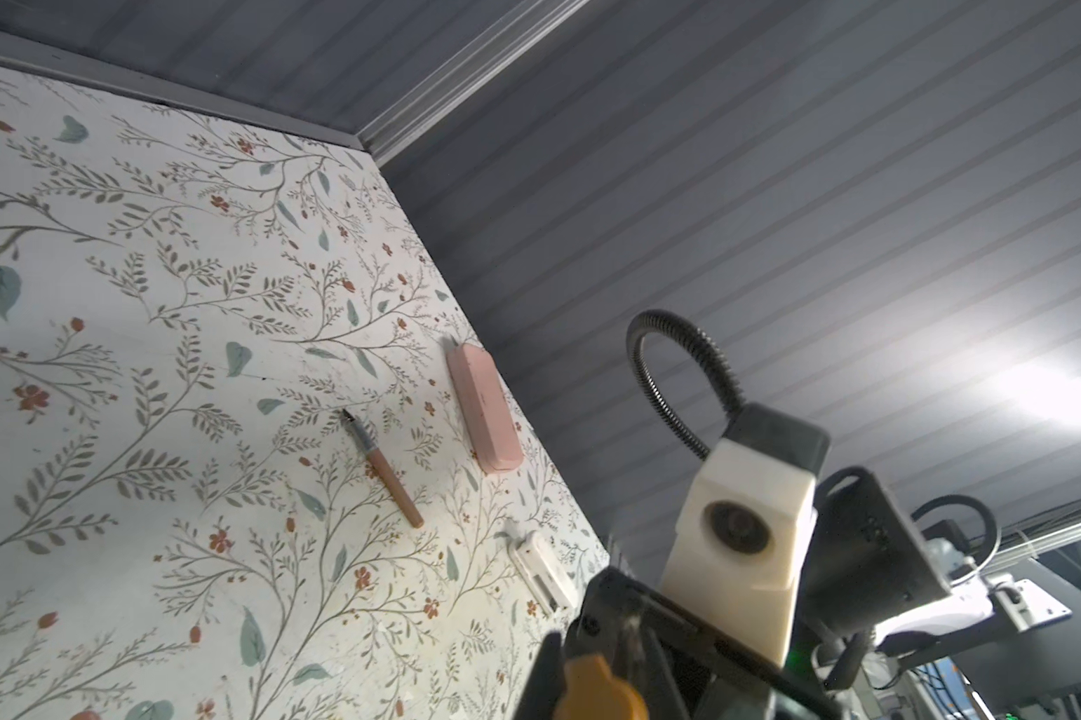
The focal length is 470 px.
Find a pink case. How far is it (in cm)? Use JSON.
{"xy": [486, 407], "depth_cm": 59.6}
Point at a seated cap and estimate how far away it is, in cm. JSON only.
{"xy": [602, 709], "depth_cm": 6.5}
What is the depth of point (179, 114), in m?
0.40
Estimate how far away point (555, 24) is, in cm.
64.2
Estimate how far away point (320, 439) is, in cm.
38.8
